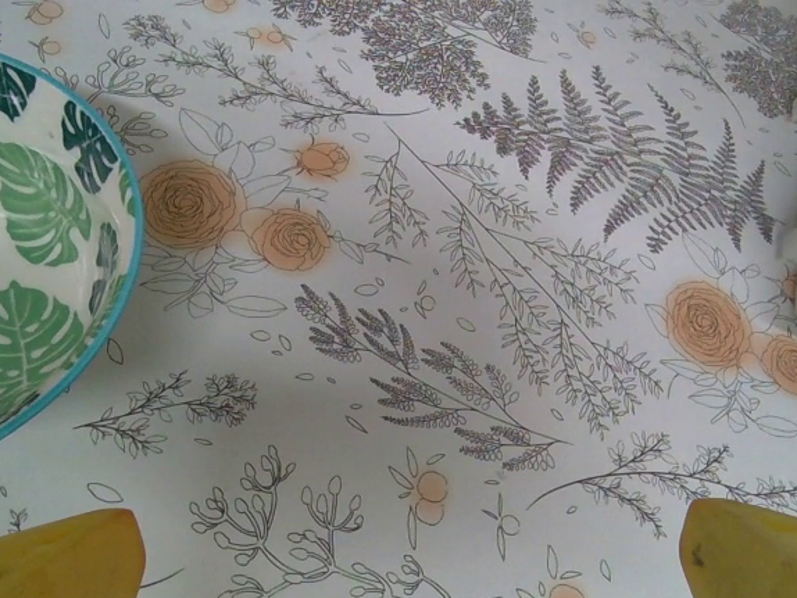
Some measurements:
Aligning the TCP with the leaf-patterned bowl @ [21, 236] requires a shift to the left.
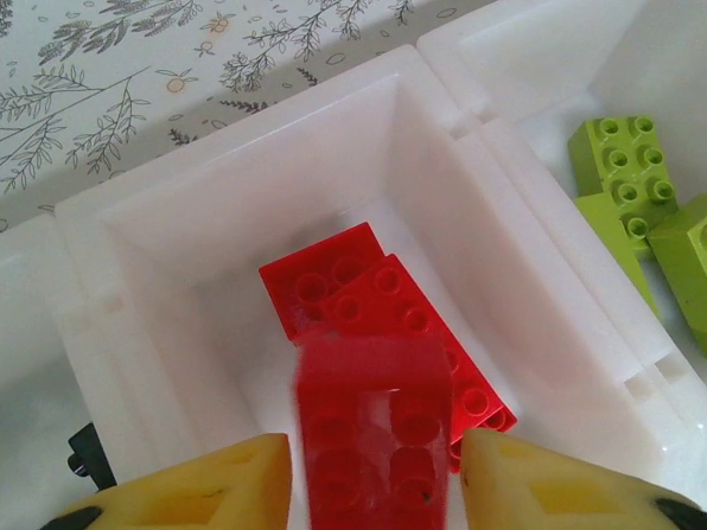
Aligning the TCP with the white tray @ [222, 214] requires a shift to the left.
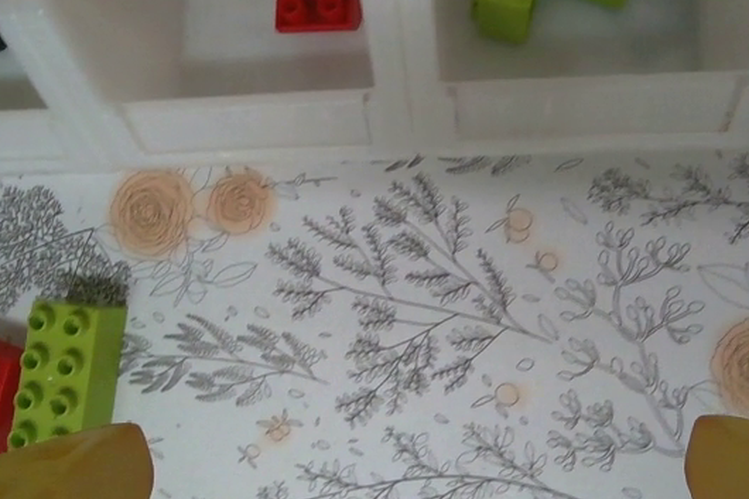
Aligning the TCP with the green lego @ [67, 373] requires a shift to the left.
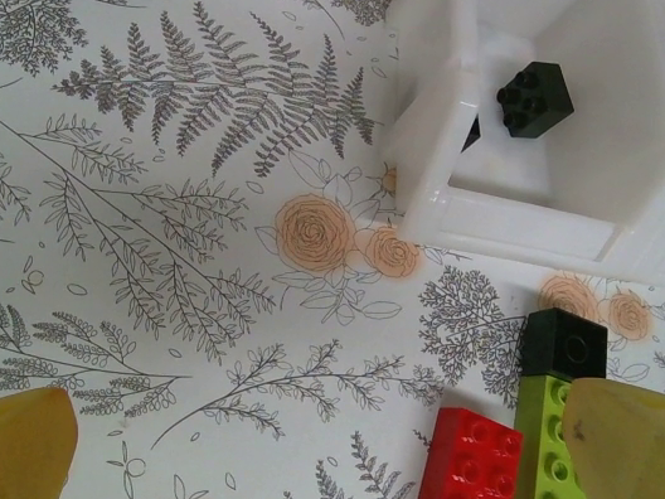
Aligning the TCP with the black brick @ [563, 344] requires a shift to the right.
